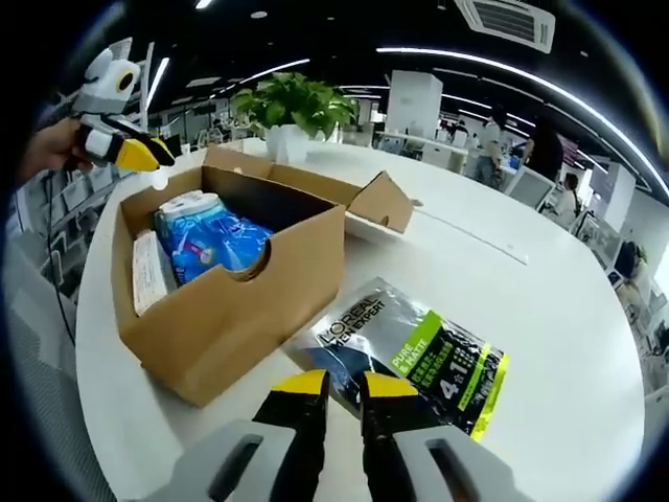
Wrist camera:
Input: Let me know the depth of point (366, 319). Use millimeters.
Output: Approximately 182 mm
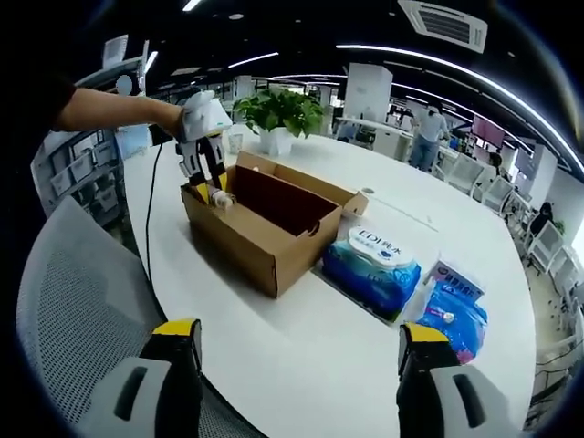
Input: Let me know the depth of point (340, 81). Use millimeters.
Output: Approximately 4392 mm
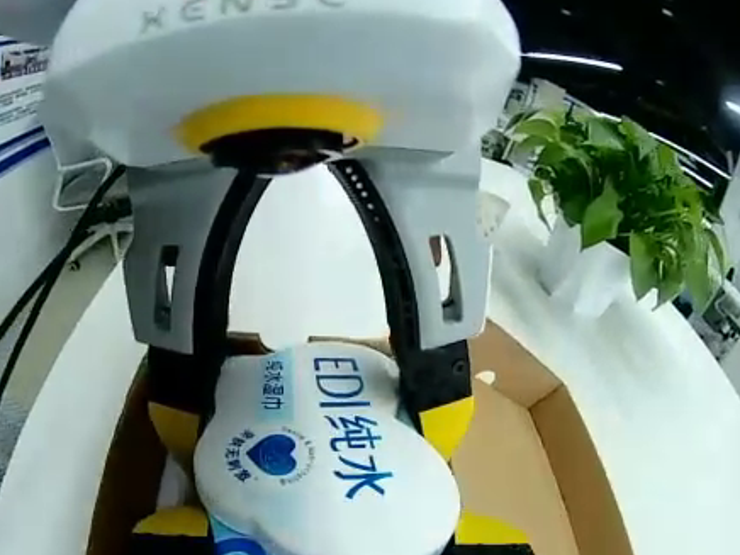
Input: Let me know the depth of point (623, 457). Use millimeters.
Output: Approximately 272 mm
